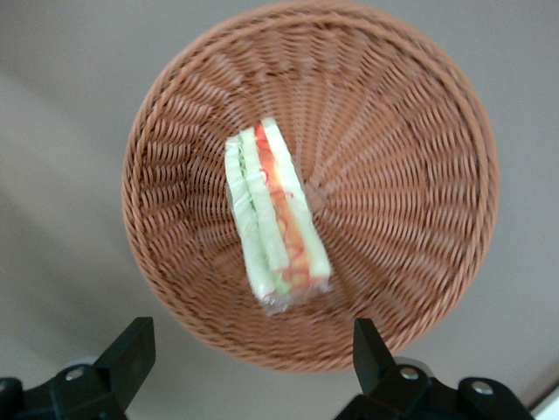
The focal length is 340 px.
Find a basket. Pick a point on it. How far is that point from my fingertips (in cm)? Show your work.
Where the fingertips would meet: pixel (256, 323), depth ≈ 16.3 cm
Basket: pixel (403, 201), depth ≈ 29.9 cm
Ahead = object depth - fingertip depth = 29.9 - 16.3 = 13.6 cm
Right of the fingertips ≈ 11.9 cm
Down from the fingertips ≈ -6.4 cm
Straight-line distance = √(ahead² + right² + down²) = √(13.6² + 11.9² + (-6.4)²) = 19.2 cm
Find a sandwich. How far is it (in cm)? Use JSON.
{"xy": [275, 220], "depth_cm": 21.3}
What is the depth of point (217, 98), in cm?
28.4
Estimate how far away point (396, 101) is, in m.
0.276
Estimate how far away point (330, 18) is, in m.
0.237
